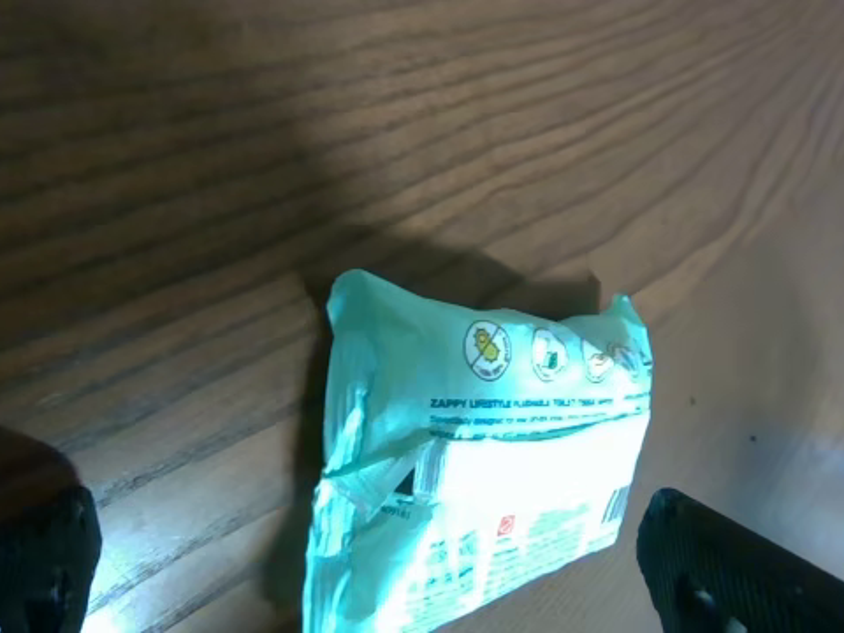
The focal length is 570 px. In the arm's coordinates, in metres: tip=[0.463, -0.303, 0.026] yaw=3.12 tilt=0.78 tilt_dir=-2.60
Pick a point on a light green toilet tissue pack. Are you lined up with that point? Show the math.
Light green toilet tissue pack: pixel (487, 403)
Where the gripper would land if lowered straight down: (268, 471)
Gap right in the picture ~ 0.033 m
Gap up in the picture ~ 0.016 m
Picture right, in the arm's axes = (cos(yaw), sin(yaw)) = (cos(3.12), sin(3.12)) = (-1.000, 0.022)
Picture up, in the arm's axes = (-sin(yaw), cos(yaw)) = (-0.022, -1.000)
Move = gap right * picture right + gap up * picture up = 0.033 * (-1.000, 0.022) + 0.016 * (-0.022, -1.000) = (-0.033, -0.015) m
New position = tip + move = (0.463, -0.303) + (-0.033, -0.015) = (0.430, -0.318) m
Length of the move = sqrt((-0.033)**2 + (-0.015)**2) = 0.036 m
Lined up (within 0.02 m)? 0.036 >= 0.02, so no
